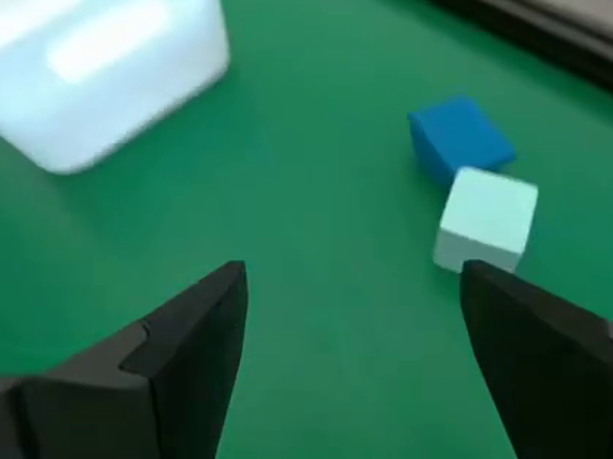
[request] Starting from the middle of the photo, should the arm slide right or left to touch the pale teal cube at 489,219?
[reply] right
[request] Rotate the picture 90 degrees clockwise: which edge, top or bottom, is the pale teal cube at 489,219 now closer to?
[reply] bottom
